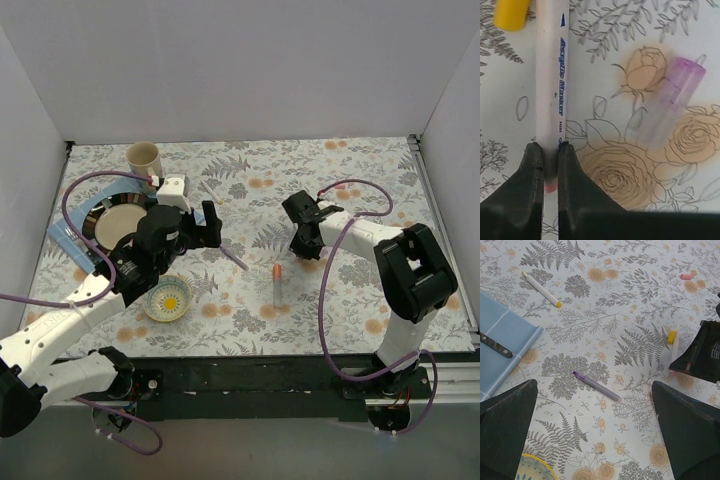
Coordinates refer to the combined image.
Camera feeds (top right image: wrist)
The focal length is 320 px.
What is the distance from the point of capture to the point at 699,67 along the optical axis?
0.416ft

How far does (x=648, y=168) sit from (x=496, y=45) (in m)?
0.09

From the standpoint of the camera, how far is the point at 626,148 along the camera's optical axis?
6.00 inches

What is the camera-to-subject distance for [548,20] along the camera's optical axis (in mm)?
118

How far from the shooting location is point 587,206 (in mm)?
80

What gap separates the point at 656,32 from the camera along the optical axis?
129 mm

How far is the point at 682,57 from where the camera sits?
0.13 metres

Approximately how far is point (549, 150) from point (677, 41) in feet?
0.22

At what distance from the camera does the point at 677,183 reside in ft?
0.53

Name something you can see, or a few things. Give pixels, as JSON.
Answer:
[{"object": "clear purple cap", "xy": [672, 98]}]

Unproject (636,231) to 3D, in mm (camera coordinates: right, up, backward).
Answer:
(4, -12, -34)

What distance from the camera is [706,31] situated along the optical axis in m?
0.13

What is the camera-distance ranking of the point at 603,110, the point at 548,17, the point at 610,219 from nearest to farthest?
the point at 610,219, the point at 548,17, the point at 603,110

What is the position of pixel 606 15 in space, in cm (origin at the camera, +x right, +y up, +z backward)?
(0.2, 4.1, -12.6)

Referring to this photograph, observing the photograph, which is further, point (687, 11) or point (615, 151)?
point (615, 151)

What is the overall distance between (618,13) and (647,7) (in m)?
0.01

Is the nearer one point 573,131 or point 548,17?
point 548,17

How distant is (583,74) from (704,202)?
0.09 m
